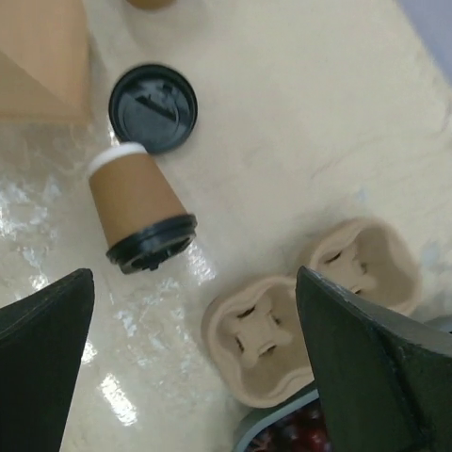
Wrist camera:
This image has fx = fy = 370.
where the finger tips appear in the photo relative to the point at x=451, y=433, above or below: above
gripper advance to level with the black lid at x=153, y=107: 272 mm
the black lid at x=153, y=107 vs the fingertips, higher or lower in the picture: higher
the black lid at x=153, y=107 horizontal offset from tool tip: left 46 mm
